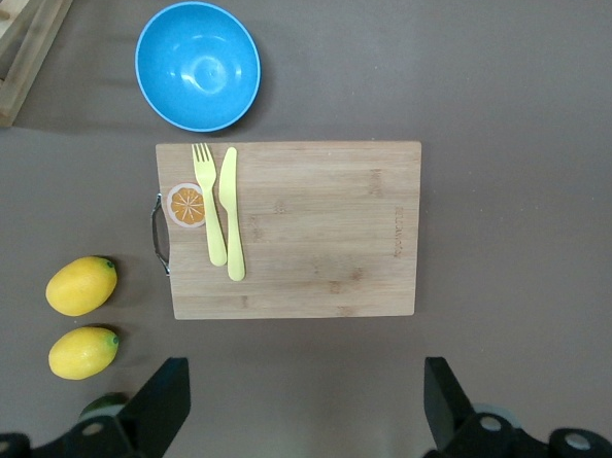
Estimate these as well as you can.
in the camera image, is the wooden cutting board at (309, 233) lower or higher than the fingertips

higher

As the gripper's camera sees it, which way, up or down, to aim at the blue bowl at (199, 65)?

up

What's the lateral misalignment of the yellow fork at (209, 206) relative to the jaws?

left 145 millimeters

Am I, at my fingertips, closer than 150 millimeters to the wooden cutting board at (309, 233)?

no

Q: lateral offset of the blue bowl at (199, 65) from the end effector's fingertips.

left 147 millimeters

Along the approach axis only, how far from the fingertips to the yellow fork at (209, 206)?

340 millimeters

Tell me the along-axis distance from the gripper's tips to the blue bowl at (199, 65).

320 millimeters

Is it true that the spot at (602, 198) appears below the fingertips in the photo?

no

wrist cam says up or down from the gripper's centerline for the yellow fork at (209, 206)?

up

